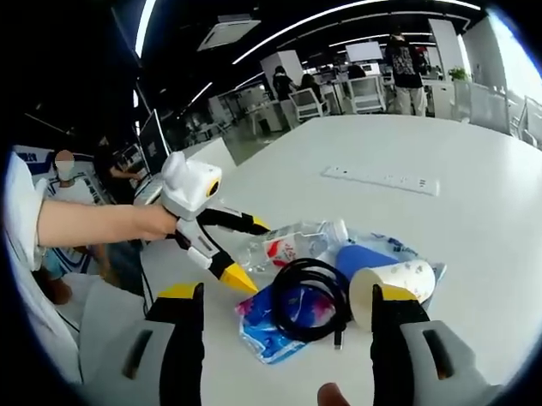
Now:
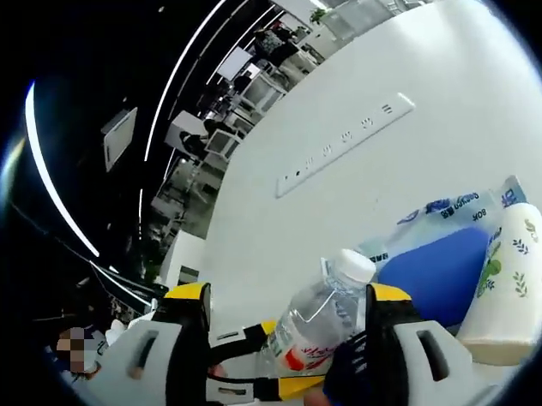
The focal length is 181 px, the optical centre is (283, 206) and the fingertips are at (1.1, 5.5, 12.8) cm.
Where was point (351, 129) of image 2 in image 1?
[394, 176]
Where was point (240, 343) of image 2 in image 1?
[236, 219]
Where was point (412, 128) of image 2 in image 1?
[422, 203]
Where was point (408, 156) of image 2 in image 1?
[405, 213]
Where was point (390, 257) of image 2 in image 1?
[356, 244]
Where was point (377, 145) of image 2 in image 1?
[397, 195]
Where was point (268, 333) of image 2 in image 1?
[263, 226]
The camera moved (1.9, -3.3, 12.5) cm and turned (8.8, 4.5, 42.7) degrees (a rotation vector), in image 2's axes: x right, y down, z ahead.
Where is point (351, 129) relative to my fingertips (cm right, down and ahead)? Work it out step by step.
Match in image 1: (394, 176)
Lens distortion: too large to triangulate
Depth ≈ 26.7 cm
Right of the camera ≈ 11.2 cm
Down from the camera ≈ -12.8 cm
Offset = (right, down, depth) − fingertips = (11.2, -12.8, 26.7) − (1.1, 5.5, 12.8) = (10.1, -18.3, 13.9) cm
Between the fingers? no
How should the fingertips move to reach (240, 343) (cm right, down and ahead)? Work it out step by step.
Match in image 1: (236, 219)
Lens distortion: too large to triangulate
Depth ≈ 15.2 cm
Right of the camera ≈ -4.7 cm
Down from the camera ≈ 15.1 cm
Offset = (right, down, depth) − fingertips = (-4.7, 15.1, 15.2) − (1.1, 5.5, 12.8) = (-5.8, 9.6, 2.4) cm
Between the fingers? no
